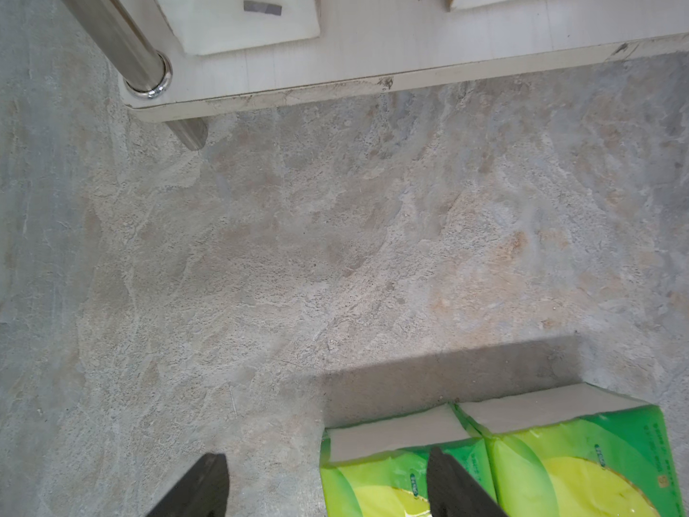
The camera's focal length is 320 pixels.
distance camera pixel (24, 29)
(in cm) Just the number.
27.6
What distance separates pixel (433, 310) from the camera in cm? Just the number.
24.4
Checking: how far is pixel (303, 241) from my camera right now in cm? Just the number.
25.1
Give the depth of pixel (585, 285) relative to the camera. (in cm) Just the number.
24.7
Where along the depth axis is pixel (459, 141), counting from the camera in cm? Just the number.
26.1
Pixel (433, 310) is how far from pixel (585, 285) in cm? Just the number.
11.3
Find the real distance, not the image one, between pixel (201, 423) and pixel (24, 29). (in cm) Just the number.
34.5
Can you tell how far pixel (201, 423) is from the camera in cm? Just the number.
23.1
